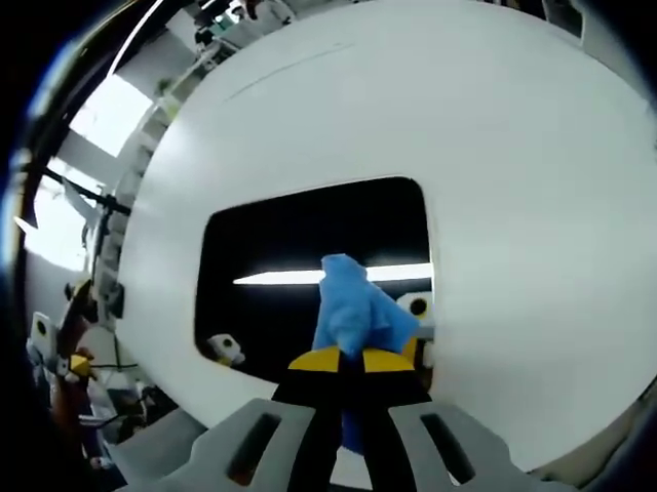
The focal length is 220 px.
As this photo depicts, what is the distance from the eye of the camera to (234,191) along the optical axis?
8.65 inches

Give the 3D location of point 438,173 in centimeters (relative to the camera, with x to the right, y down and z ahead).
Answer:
(7.4, -5.8, 14.4)

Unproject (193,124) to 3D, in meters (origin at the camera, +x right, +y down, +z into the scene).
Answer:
(-0.377, -0.323, 0.388)

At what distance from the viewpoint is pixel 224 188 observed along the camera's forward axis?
0.23 metres

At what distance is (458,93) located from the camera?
15.6cm

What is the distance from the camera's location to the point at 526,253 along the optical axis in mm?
108

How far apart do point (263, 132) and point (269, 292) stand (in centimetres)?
20.3

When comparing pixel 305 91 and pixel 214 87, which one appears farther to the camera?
pixel 214 87

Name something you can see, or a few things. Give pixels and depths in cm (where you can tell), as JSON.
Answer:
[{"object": "bright ceiling light strip", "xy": [277, 277], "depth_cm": 16.3}, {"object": "mirror", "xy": [287, 236]}, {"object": "cleaning cloth", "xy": [354, 308], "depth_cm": 10.5}]

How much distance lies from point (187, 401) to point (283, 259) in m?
0.25

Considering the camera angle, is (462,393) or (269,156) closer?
(462,393)

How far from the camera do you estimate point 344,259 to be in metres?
0.12

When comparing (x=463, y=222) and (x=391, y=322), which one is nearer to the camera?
(x=391, y=322)

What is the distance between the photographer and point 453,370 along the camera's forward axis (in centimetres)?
10.8

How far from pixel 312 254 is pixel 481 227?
12.3 centimetres

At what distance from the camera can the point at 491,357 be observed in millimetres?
101

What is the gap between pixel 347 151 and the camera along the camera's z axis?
0.18 m

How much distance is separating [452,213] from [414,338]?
0.09 meters
